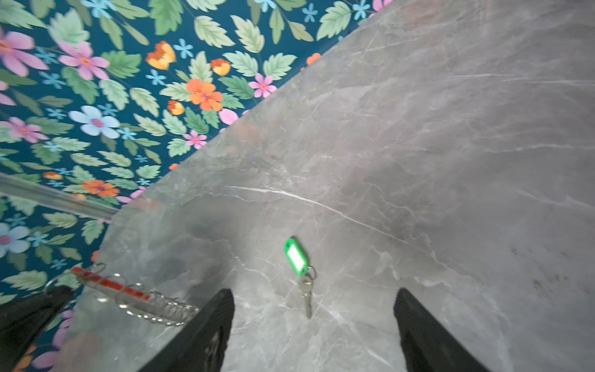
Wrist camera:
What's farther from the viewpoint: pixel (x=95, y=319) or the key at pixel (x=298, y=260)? pixel (x=95, y=319)
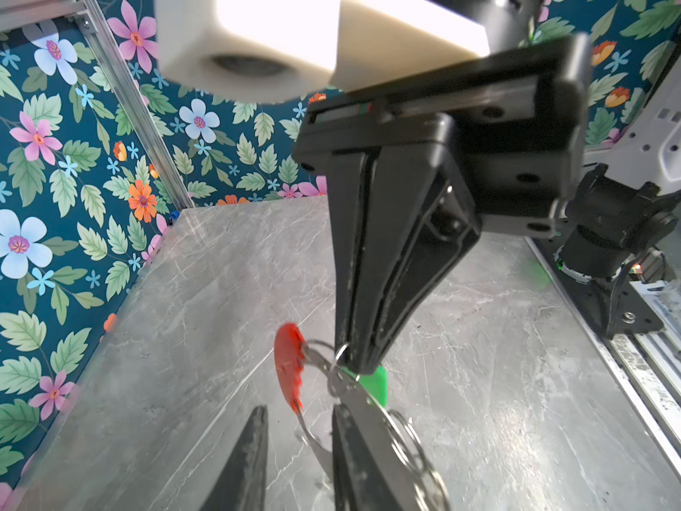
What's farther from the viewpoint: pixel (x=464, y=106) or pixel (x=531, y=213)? pixel (x=531, y=213)
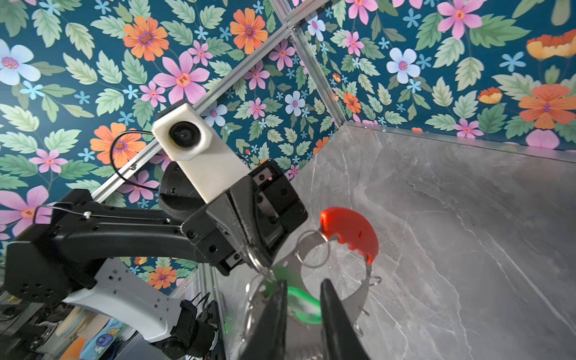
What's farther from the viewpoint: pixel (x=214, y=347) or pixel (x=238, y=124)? pixel (x=238, y=124)
